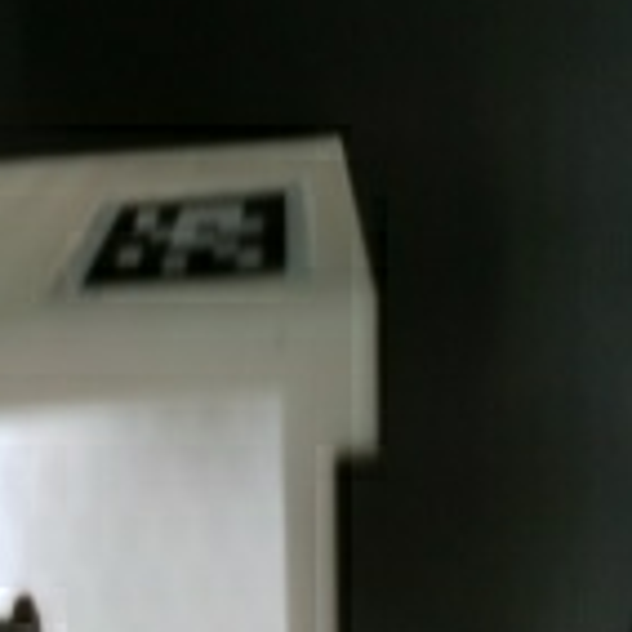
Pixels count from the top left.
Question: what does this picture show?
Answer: a blurry close view of a pale, off-white object with a black and white coded marker on top and a bright white panel below it, against a dark background.

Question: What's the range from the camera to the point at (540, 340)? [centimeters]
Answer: 11.0cm

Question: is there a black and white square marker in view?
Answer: yes, there's a black and white patterned marker on the pale object.

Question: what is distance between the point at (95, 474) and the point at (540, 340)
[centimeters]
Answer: 7.0cm

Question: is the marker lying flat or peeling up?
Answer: it looks like it's lying flat on the pale surface.

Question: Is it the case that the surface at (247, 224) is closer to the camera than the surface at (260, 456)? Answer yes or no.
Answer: yes

